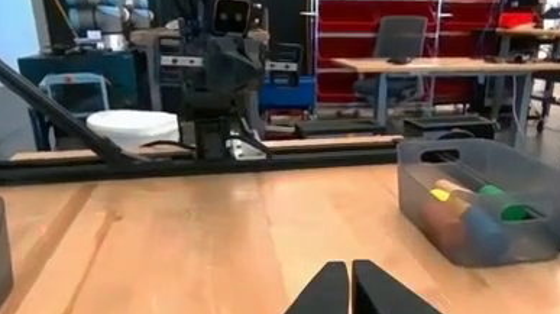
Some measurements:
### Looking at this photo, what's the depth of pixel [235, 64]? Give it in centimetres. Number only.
53.6

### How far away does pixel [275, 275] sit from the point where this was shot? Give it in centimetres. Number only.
44.9

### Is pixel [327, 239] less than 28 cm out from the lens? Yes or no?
No.

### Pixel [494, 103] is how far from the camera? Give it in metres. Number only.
3.873

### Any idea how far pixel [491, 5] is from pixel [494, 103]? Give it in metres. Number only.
0.982

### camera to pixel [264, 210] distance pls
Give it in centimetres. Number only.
60.5

